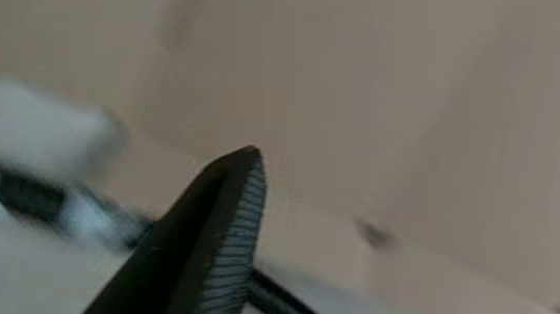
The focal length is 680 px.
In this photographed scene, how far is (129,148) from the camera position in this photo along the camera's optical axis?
0.37 m

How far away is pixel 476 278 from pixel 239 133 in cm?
17.4

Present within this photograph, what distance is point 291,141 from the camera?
0.38m

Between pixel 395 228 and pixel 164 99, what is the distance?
0.15 m

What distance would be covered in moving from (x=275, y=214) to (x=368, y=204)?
0.181 feet

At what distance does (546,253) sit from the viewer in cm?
41.5

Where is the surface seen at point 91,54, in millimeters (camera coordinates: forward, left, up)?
(350, 87, 48)

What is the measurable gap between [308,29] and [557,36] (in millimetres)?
143

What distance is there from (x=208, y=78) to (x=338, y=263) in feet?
0.43

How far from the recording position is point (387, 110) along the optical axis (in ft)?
1.26

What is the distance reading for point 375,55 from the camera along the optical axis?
372 millimetres

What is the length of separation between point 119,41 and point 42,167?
0.245 feet

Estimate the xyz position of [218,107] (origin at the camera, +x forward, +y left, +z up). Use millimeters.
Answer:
(367, 30, 25)

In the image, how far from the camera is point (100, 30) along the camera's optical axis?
0.35 meters

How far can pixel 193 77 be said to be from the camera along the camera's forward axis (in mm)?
361

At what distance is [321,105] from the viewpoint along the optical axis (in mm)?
376

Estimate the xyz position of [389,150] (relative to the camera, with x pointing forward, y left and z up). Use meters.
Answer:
(0.390, -0.064, 0.004)

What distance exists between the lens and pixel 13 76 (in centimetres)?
34.3
